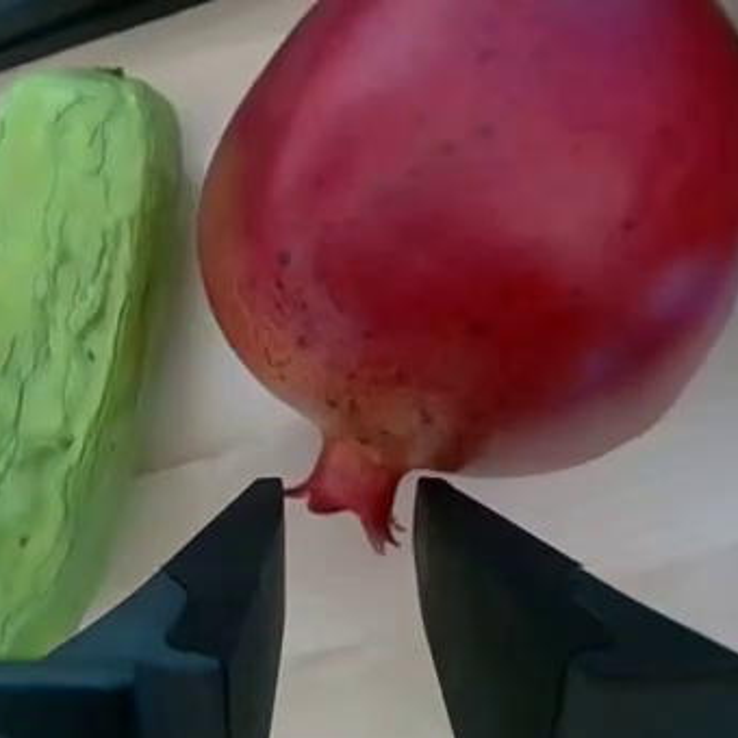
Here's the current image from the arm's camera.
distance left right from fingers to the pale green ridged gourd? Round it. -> Left: 6 centimeters.
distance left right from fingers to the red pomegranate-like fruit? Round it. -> Right: 1 centimeter.
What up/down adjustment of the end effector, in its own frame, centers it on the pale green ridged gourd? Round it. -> Up: 2 centimeters.
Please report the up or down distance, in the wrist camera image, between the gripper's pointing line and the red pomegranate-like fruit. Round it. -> Up: 4 centimeters.
